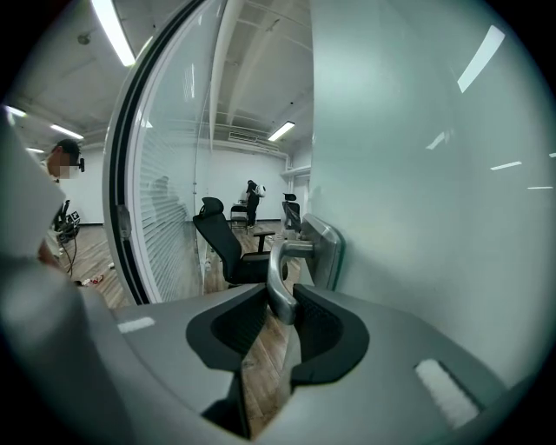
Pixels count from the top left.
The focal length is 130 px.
depth to pixel (234,173): 13.1 feet.
nearer the camera, pixel (260,252) or pixel (227,260): Pixel (227,260).
farther from camera (pixel (235,142) vs pixel (188,235)): Pixel (235,142).
extra depth of pixel (264,139) over pixel (248,107): 4.4 feet.
straight-line distance pixel (227,260) to pixel (260,252): 1.5 feet.
